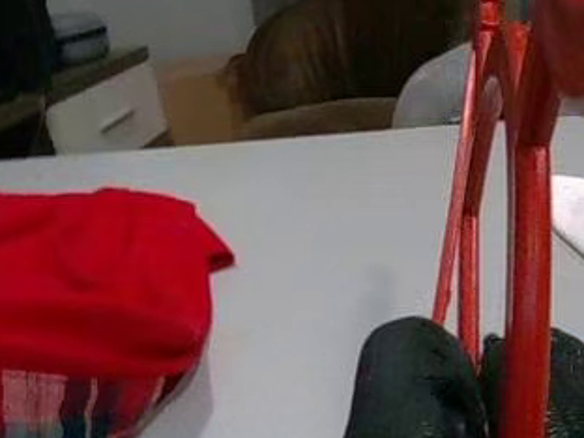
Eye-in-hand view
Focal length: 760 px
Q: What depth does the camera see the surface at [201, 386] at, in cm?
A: 34.5 centimeters
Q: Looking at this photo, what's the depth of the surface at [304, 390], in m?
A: 0.327 meters
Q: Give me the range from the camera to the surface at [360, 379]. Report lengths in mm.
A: 78 millimeters
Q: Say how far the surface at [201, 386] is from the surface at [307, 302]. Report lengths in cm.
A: 8.2 centimeters
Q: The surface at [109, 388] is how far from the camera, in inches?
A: 11.2 inches
